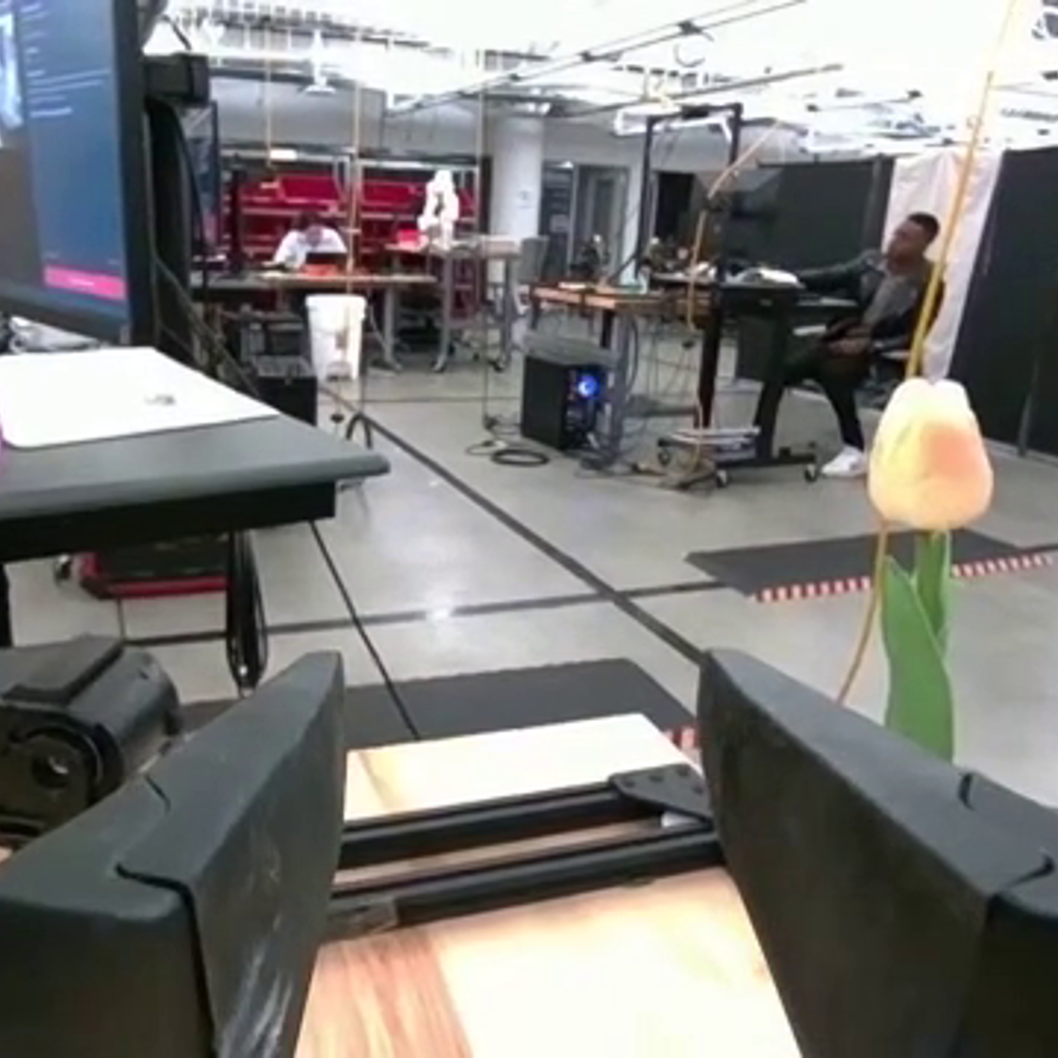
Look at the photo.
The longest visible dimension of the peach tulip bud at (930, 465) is 4.3cm.
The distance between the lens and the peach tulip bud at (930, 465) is 26.7cm.
